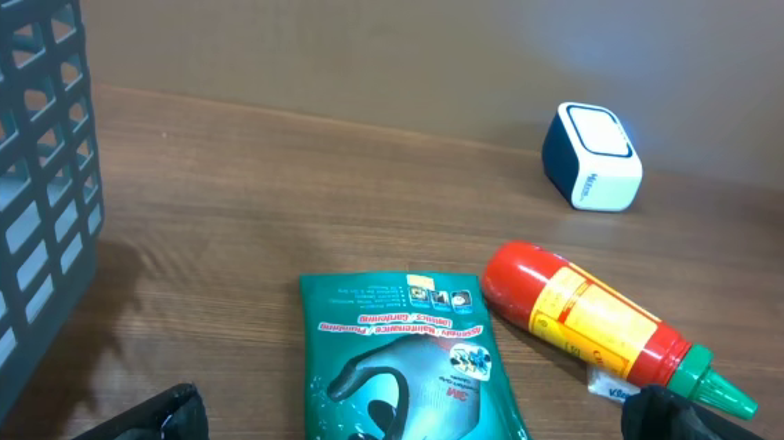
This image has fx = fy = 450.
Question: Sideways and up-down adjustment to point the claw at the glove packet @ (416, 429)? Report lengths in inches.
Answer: left by 0.1 inches / down by 4.9 inches

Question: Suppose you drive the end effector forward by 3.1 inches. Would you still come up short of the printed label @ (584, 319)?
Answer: yes

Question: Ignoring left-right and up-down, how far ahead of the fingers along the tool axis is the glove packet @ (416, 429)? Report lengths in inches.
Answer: 4.2 inches

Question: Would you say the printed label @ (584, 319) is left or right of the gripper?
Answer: right

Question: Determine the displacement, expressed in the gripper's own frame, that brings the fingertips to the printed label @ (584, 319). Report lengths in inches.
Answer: right by 4.2 inches / down by 3.9 inches / forward by 6.9 inches

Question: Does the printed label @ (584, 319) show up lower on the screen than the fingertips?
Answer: no

